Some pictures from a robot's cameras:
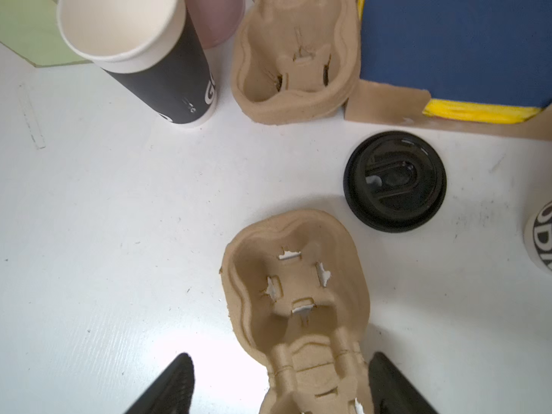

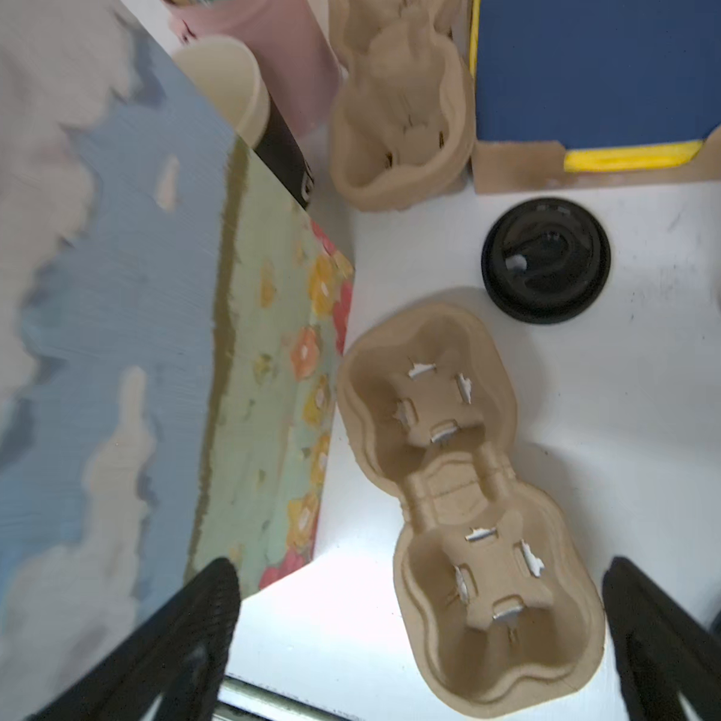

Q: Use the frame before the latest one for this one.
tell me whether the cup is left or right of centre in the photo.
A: Left
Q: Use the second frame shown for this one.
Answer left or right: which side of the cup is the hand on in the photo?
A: Right
